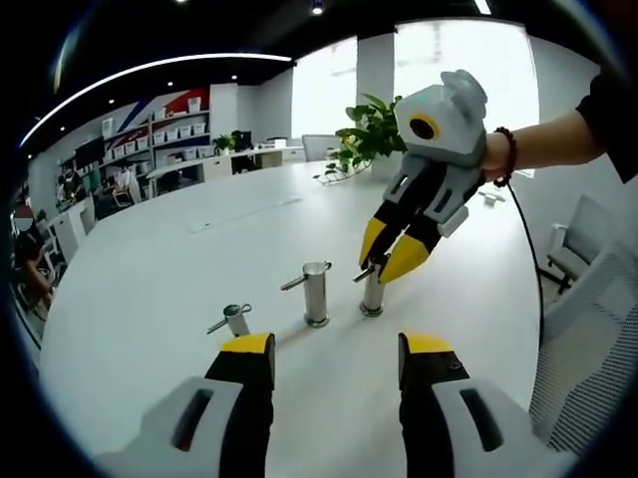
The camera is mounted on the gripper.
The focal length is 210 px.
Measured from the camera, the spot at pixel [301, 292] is 9.4 inches away.
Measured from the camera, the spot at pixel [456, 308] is 8.3 inches away.
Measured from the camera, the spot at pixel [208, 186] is 29.6 inches away.
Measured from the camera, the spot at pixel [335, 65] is 106.6 inches away.
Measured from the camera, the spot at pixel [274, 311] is 8.3 inches away.
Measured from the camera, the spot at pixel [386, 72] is 81.3 inches away.
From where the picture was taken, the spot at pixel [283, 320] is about 7.9 inches away.
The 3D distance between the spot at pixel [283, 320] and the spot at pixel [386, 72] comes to 121.9 inches.
